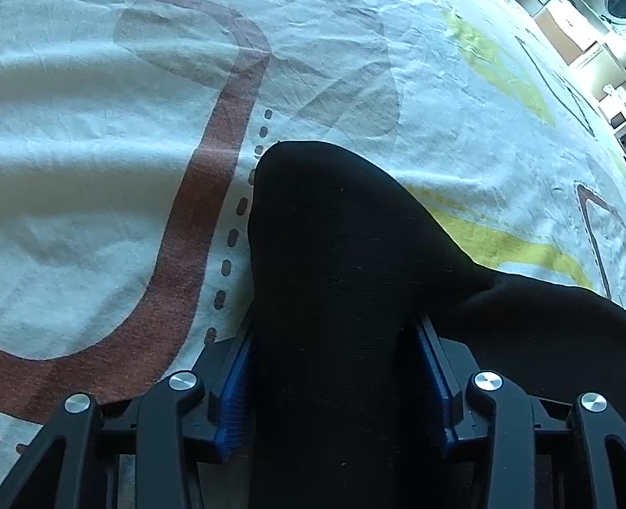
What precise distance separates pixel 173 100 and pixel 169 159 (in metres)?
0.03

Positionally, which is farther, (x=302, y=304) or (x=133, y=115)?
(x=133, y=115)

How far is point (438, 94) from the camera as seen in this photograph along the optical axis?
0.25m

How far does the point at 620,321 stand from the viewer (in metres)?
0.18

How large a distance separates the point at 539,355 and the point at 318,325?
0.13m

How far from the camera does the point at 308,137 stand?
163 mm

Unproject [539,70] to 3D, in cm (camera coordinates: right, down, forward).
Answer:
(43.9, -34.8, 54.9)

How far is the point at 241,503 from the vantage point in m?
0.09

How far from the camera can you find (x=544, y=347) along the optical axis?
15.7cm

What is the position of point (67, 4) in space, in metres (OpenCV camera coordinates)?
(-0.132, -0.125, 0.127)

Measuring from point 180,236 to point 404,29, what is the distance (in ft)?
0.95

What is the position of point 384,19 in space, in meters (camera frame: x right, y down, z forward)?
(0.061, -0.206, 0.272)

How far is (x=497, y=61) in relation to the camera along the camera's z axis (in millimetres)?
401

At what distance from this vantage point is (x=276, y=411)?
9.5cm

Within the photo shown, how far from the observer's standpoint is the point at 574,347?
16.3 centimetres

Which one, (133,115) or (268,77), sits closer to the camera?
(133,115)

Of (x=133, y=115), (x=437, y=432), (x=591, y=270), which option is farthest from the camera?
(x=591, y=270)

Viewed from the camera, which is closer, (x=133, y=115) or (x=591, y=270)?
(x=133, y=115)

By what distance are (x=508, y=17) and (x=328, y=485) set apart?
1.02 m

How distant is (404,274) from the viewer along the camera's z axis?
118 mm

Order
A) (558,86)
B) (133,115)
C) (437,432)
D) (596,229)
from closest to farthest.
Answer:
(437,432) → (133,115) → (596,229) → (558,86)

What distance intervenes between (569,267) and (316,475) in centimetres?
26.1

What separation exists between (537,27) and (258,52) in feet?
4.70
